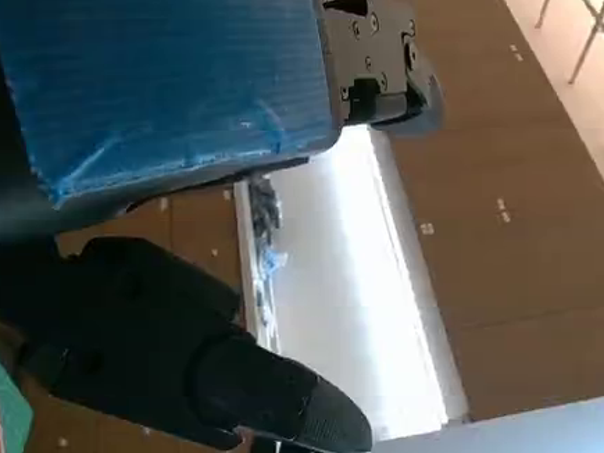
- depth of the point at 431,398: 189 centimeters
- distance from camera to the point at 589,42: 314 centimeters
- depth at the point at 300,241: 246 centimeters
- camera-to-point at 286,199 distance: 260 centimeters
